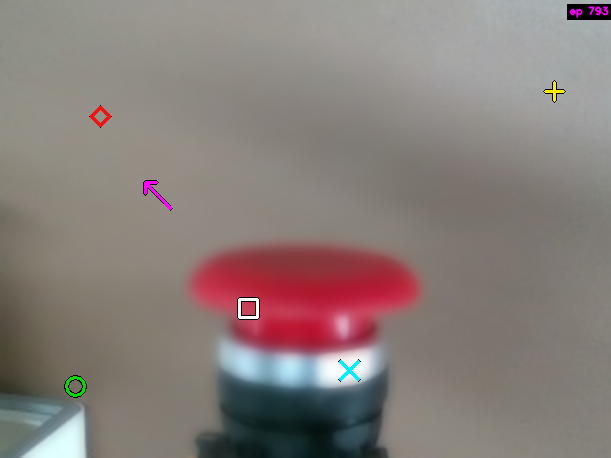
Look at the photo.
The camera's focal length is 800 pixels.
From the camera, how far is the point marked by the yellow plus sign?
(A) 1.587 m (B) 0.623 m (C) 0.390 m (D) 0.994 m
C
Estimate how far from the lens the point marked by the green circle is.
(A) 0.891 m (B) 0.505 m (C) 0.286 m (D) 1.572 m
B
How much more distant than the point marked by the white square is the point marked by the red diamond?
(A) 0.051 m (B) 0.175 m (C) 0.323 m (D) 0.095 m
C
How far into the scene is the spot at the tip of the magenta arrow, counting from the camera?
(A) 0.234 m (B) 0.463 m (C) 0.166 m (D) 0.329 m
B
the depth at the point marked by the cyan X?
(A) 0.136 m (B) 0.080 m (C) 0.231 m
A
